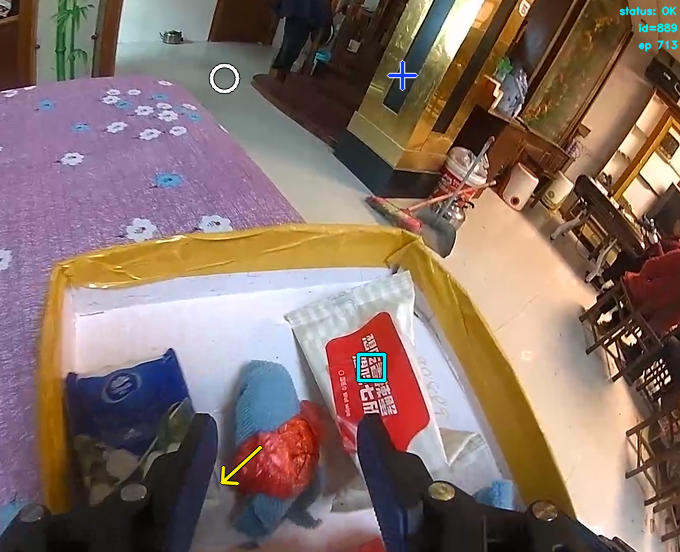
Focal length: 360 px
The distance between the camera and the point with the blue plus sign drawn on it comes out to 175.9cm.
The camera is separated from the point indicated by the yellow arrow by 13.5cm.
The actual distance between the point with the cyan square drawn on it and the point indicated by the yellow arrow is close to 8.9cm.
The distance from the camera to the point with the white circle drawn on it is 278.6cm.
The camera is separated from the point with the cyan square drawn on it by 17.0cm.
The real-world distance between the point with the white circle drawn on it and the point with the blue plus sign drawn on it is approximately 182.4cm.
